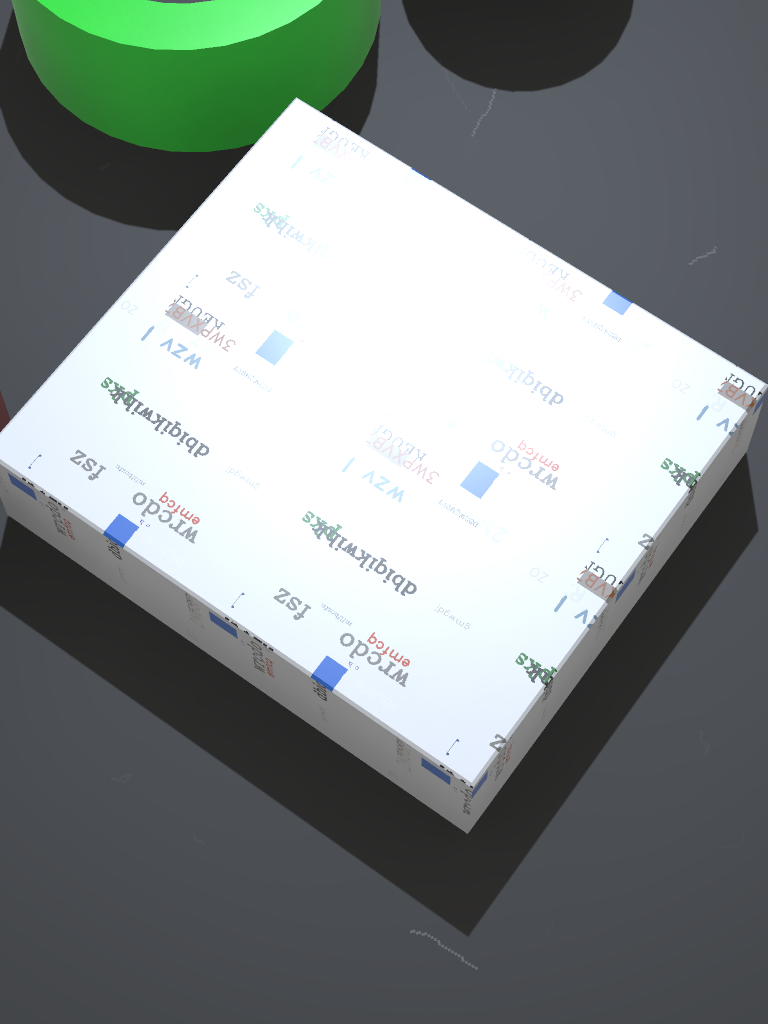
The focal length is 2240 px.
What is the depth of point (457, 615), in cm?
52.9
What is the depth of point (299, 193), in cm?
57.7
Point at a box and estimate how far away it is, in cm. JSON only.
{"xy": [378, 456], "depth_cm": 54.6}
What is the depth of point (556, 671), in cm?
52.4
